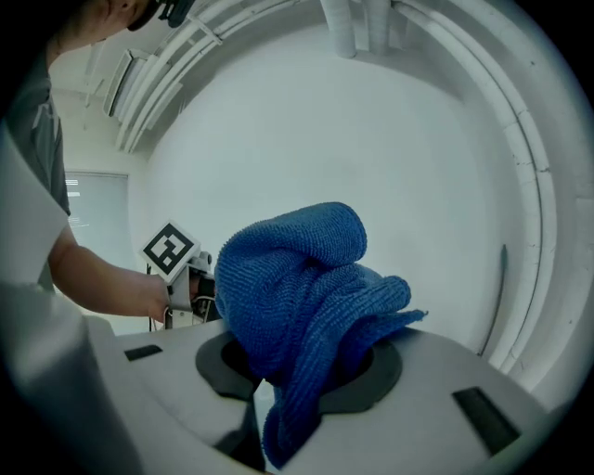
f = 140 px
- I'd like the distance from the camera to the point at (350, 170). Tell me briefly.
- Roughly 0.540 m from the viewpoint.
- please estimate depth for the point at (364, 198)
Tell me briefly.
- Roughly 0.534 m.
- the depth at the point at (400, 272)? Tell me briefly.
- Close to 0.507 m.
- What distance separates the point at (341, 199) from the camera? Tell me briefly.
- Looks like 0.566 m.
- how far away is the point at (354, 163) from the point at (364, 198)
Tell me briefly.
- Roughly 0.157 m.
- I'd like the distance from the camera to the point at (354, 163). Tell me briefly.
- Close to 0.532 m.
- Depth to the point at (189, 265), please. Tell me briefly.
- Estimated at 0.156 m.
